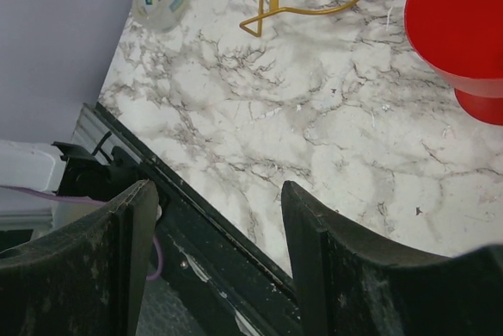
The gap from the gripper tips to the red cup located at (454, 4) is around 6.9 in.
